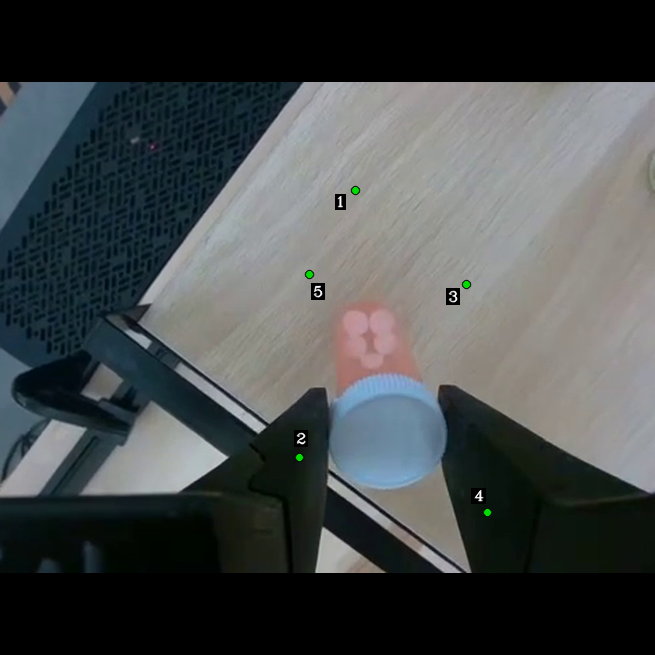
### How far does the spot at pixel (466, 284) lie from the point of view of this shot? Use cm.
~15.5 centimetres.

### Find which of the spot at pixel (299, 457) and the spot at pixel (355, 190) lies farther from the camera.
The spot at pixel (355, 190).

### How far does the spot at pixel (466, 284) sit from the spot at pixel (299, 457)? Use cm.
~10.6 centimetres.

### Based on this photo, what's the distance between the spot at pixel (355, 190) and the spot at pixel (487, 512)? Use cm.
~11.1 centimetres.

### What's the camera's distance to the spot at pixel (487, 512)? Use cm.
~7.5 centimetres.

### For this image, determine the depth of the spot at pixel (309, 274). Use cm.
~15.5 centimetres.

